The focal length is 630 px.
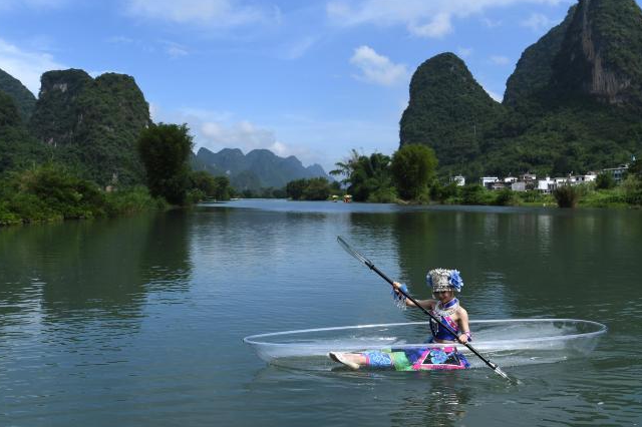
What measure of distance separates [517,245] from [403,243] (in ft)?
18.2

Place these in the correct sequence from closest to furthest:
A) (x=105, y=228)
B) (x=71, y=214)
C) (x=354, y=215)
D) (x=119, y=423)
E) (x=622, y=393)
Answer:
(x=119, y=423), (x=622, y=393), (x=105, y=228), (x=71, y=214), (x=354, y=215)

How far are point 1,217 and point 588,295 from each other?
122 feet

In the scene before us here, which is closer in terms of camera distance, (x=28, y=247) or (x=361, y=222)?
(x=28, y=247)

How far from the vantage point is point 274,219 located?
5927cm

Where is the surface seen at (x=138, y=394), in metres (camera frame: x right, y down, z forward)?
(-2.46, 2.44, 8.39)

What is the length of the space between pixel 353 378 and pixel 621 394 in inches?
142

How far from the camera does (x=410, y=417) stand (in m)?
7.65

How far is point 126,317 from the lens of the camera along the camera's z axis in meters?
13.5

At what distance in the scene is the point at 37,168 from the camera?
164 feet

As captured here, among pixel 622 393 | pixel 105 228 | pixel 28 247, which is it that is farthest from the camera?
pixel 105 228

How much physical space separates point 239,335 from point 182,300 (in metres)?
4.12

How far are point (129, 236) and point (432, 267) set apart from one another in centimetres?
1973

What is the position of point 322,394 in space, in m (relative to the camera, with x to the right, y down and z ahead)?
(0.02, 2.42, 8.42)

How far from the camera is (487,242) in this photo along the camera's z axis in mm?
33375

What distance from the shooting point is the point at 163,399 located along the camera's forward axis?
8207 millimetres

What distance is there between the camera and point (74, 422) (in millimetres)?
7325

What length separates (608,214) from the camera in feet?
219

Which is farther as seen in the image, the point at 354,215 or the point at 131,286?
the point at 354,215

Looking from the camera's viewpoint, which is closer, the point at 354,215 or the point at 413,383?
the point at 413,383

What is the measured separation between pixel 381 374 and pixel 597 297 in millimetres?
9822

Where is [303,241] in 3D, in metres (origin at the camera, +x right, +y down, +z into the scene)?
(-0.95, 1.48, 33.55)

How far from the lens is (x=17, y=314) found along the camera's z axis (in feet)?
44.2
